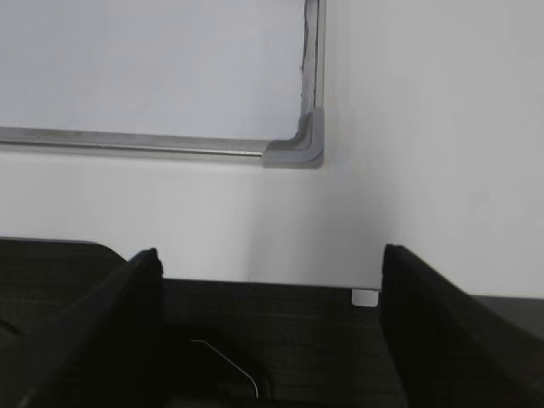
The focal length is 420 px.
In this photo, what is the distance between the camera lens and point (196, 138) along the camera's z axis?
32.7 cm

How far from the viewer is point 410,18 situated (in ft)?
1.192

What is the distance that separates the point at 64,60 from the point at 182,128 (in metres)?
0.123

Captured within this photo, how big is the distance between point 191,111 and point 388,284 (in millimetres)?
260

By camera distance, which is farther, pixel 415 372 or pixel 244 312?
pixel 244 312

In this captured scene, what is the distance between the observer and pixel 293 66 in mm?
343

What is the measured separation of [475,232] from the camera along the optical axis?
0.306 metres

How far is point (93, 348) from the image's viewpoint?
7.7 cm

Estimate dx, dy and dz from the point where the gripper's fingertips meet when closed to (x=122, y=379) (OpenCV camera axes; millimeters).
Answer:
(-32, 17, -28)

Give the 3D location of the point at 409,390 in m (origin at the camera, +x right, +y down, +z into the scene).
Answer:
(0.033, 0.049, 0.102)

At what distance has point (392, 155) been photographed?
0.326 metres

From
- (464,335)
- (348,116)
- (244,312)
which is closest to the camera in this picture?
(464,335)

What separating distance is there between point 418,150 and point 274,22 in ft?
0.526

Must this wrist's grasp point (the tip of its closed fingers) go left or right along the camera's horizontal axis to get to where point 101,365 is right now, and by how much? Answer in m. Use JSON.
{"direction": "left", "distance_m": 0.032}

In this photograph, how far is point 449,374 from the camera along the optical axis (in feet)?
0.263

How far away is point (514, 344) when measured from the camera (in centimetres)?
7.3

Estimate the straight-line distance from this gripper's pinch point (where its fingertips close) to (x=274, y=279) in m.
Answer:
0.185

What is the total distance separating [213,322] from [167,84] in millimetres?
775

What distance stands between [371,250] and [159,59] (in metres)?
0.232

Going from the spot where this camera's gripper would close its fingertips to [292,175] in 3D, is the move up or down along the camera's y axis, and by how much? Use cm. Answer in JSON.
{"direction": "up", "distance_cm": 3.6}

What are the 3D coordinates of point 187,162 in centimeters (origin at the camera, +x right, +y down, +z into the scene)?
(-6.8, -2.0, 32.9)

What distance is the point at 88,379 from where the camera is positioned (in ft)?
0.248

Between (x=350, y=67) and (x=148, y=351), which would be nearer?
(x=148, y=351)

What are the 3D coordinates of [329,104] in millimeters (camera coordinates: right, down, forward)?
(45, -68, 341)

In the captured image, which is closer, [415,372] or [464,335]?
[464,335]

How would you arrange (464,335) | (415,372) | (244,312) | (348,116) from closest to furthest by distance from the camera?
1. (464,335)
2. (415,372)
3. (348,116)
4. (244,312)

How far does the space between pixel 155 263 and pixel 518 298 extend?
0.909ft
